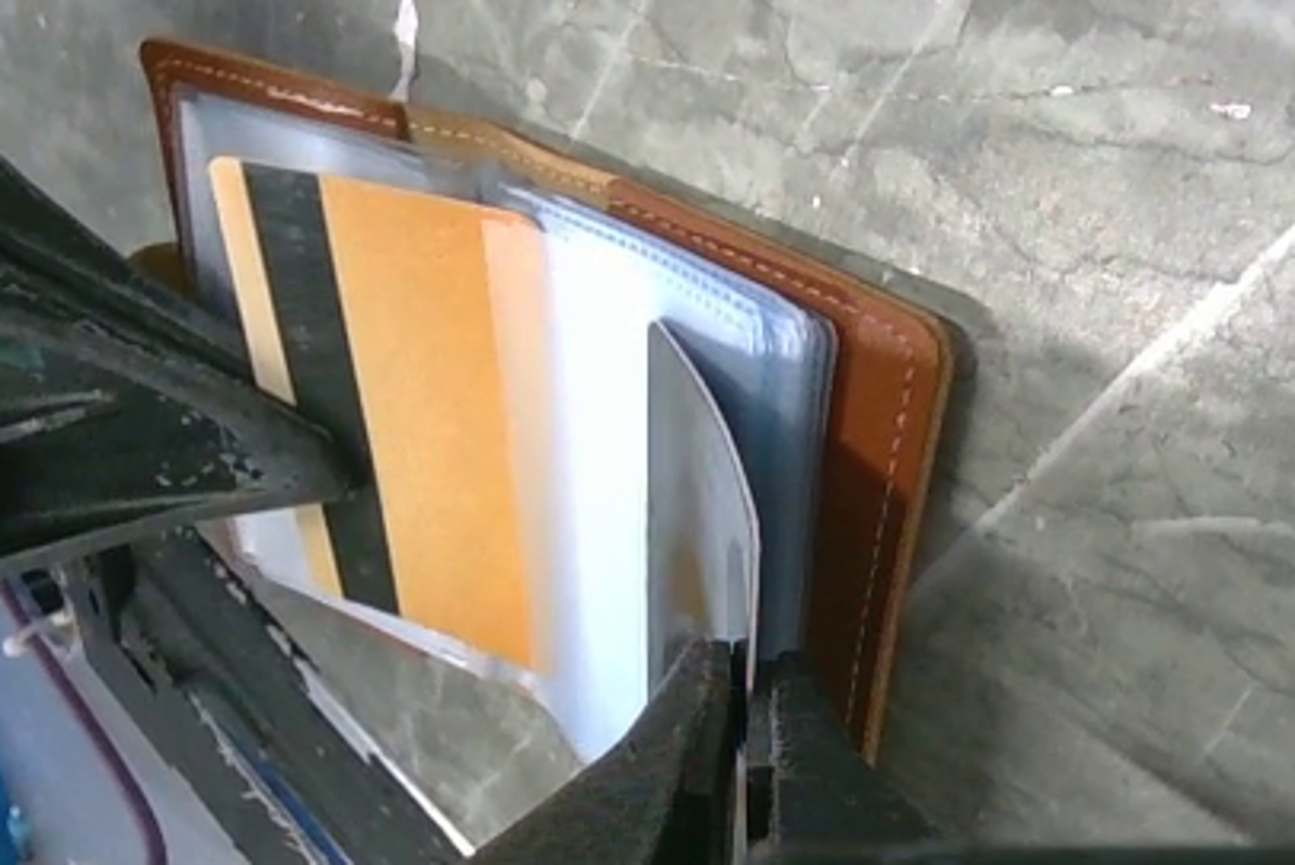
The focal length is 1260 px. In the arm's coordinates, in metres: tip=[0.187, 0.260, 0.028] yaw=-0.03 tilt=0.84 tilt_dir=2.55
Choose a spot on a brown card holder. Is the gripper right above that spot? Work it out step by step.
Brown card holder: pixel (891, 381)
Going straight down, the gripper lands at: (869, 608)
Error right in the image ≈ 0.002 m
Error up in the image ≈ 0.031 m
Image right, in the arm's axes = (cos(yaw), sin(yaw)) = (cos(-0.03), sin(-0.03)) = (1.000, -0.030)
Image up, in the arm's axes = (-sin(yaw), cos(yaw)) = (0.030, 1.000)
Move = error right · image right + error up · image up = 0.002 · (1.000, -0.030) + 0.031 · (0.030, 1.000) = (0.003, 0.031) m
Target = tip + move = (0.187, 0.260) + (0.003, 0.031) = (0.190, 0.291) m
Distance to move = √(0.003² + 0.031²) = 0.031 m
Lined up (within 0.02 m)? 0.031 ≥ 0.02, so no
